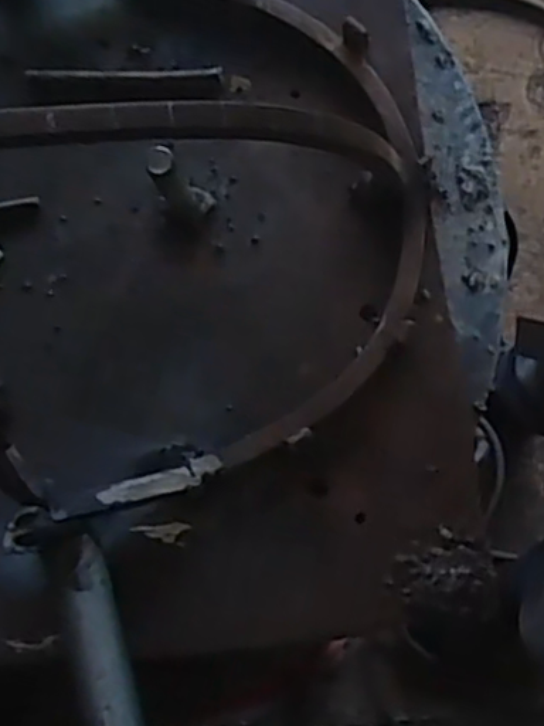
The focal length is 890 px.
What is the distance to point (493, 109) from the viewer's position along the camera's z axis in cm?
128.8

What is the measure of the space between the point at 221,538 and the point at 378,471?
7.2cm

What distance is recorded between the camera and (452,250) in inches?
16.22

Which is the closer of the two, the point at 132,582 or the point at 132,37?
the point at 132,582

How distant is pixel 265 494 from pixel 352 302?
91 millimetres

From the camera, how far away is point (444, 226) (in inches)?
16.32

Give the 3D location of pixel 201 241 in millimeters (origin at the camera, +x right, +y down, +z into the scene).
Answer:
(-31, -54, 399)

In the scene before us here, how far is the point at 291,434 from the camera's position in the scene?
37.2cm

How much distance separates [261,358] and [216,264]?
0.047 metres

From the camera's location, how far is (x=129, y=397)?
387 mm

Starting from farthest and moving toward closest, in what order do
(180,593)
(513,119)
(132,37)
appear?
(513,119)
(132,37)
(180,593)

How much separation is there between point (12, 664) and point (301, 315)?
0.189 m

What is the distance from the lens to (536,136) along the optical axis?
1.281 metres

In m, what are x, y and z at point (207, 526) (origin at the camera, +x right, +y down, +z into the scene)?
(-0.027, 0.069, 0.381)

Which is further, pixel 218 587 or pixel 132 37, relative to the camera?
pixel 132 37

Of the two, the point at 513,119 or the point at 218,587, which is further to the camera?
the point at 513,119

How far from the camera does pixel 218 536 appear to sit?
0.381 m

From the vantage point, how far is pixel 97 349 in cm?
39.0

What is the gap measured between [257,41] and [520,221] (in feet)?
3.068

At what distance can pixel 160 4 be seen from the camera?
414mm

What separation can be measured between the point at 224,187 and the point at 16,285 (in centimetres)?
10.2

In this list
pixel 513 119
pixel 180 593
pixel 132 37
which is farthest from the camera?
pixel 513 119

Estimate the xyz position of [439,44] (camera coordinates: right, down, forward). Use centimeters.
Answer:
(8.2, -15.5, 42.7)
